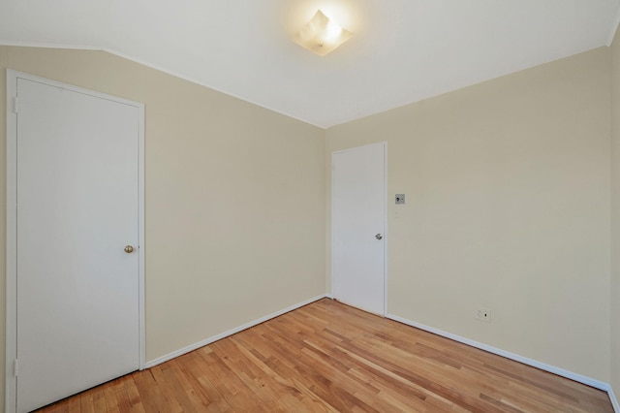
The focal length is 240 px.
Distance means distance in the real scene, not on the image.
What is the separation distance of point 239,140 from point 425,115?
2.02m

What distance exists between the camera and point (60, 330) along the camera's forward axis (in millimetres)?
1635

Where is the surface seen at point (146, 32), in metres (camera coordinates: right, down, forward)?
(-1.08, -1.16, 1.60)

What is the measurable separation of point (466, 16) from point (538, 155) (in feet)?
4.23

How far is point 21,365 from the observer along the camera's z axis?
4.97 ft

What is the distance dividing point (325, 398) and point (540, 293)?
1.90 meters

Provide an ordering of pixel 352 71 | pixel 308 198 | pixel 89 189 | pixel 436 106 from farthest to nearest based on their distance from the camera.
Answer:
1. pixel 308 198
2. pixel 436 106
3. pixel 352 71
4. pixel 89 189

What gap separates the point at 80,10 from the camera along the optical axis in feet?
4.53

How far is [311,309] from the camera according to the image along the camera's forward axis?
3.13 m

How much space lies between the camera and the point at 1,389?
1455 millimetres

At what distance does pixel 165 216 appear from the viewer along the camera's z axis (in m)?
2.07

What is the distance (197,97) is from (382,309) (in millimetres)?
3065

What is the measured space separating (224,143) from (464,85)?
2420 mm

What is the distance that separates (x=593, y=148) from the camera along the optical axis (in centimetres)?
177

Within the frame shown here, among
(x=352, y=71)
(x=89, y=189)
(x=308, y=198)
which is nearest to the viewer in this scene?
(x=89, y=189)

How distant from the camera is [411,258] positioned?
8.84 ft

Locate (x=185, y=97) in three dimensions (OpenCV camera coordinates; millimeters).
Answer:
(-1131, -990, 2191)

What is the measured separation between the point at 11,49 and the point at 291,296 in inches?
123

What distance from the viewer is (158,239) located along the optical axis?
2037mm

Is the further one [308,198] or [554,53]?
[308,198]

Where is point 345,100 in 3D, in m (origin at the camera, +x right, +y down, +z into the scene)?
(0.39, -1.17, 2.66)

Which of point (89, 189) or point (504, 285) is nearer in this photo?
point (89, 189)
